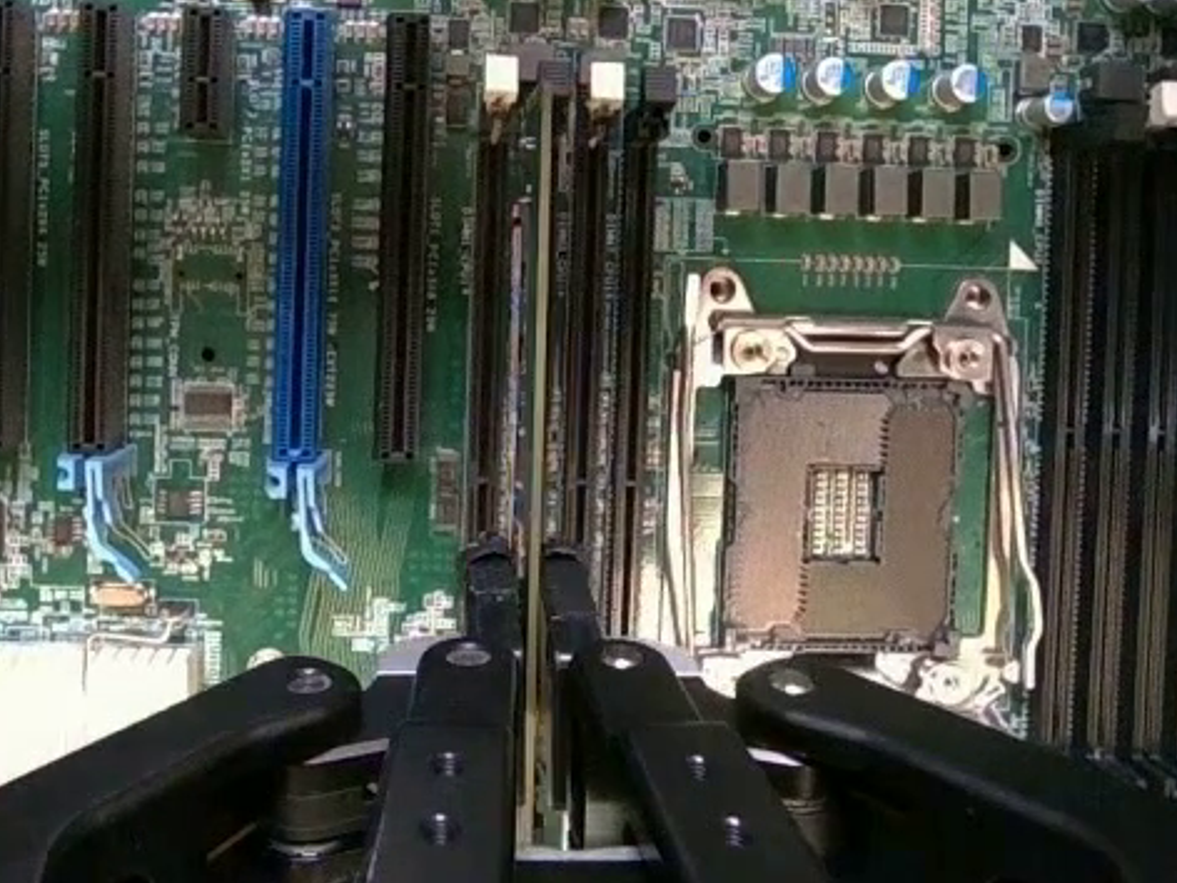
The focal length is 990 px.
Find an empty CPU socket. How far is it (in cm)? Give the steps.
Location: (846, 492)
Endpoints: (835, 647), (848, 383)
Apparent size = sqrt((848 - 835)**2 + (647 - 383)**2) = 264 px
Physical size ~ 5.7 cm
Distance = focal length * physical size / apparent size = 990 * 5.7 / 264 = 21.4 cm
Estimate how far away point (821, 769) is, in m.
0.097
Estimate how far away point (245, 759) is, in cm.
9.1
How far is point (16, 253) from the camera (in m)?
0.199
